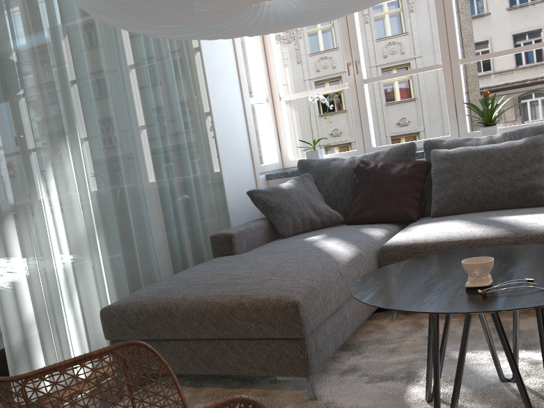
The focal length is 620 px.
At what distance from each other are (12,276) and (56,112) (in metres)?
0.79

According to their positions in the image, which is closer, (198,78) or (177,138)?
(177,138)

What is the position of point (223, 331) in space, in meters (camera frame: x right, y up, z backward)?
(-0.19, -0.50, -2.38)

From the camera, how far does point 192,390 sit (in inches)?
102

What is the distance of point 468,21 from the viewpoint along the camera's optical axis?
55996 millimetres

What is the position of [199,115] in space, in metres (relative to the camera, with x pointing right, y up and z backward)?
(-0.46, 0.56, -3.93)

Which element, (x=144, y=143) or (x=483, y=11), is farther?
(x=483, y=11)

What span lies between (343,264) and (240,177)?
5.63 ft

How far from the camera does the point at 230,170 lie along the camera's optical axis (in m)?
4.21

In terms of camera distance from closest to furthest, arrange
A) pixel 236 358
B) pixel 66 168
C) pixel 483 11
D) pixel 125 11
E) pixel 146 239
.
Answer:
pixel 125 11
pixel 236 358
pixel 66 168
pixel 146 239
pixel 483 11

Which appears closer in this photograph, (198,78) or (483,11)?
(198,78)

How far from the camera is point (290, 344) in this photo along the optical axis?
7.50ft

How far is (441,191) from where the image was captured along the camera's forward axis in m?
3.58

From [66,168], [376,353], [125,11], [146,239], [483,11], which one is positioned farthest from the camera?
[483,11]

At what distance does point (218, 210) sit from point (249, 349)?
174 cm

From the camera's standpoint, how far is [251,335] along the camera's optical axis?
2.34 metres

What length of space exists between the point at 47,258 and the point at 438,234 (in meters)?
1.85

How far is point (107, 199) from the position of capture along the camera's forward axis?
121 inches

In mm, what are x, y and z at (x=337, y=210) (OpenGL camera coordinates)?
(423, -44, -3981)

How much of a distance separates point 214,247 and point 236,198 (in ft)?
2.66

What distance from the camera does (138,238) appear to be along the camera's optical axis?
10.7ft

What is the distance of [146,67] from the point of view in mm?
3495

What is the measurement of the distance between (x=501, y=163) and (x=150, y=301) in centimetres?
211
